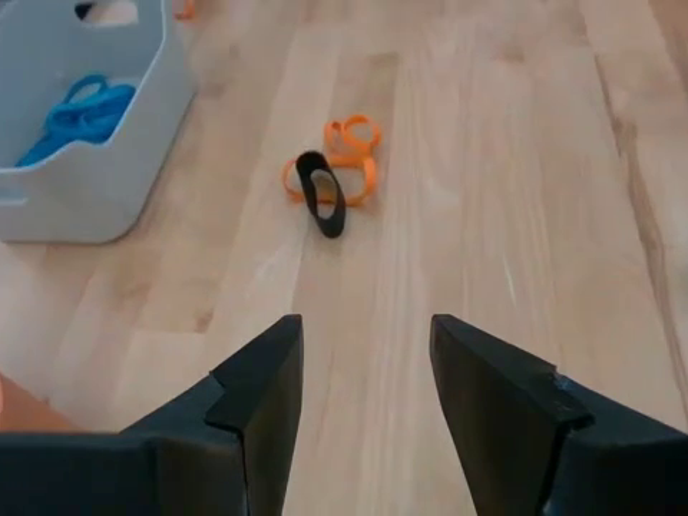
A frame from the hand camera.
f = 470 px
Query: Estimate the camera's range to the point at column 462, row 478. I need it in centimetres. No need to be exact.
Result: ~20 centimetres
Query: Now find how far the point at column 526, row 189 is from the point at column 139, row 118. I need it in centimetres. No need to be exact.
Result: ~25 centimetres
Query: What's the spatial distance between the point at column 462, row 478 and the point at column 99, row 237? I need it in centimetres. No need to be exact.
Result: ~26 centimetres
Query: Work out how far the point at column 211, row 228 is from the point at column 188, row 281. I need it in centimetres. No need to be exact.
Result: ~4 centimetres
